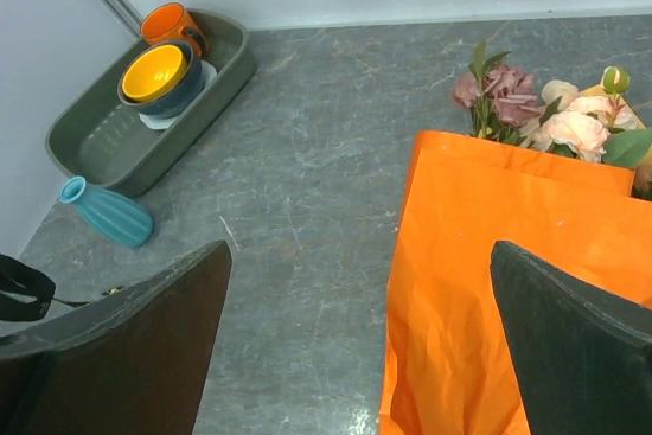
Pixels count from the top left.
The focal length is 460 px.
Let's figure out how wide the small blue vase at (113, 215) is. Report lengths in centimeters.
Roughly 5 cm.

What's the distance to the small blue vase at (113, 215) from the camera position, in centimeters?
Around 60 cm.

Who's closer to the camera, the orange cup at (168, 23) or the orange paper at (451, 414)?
Closer: the orange paper

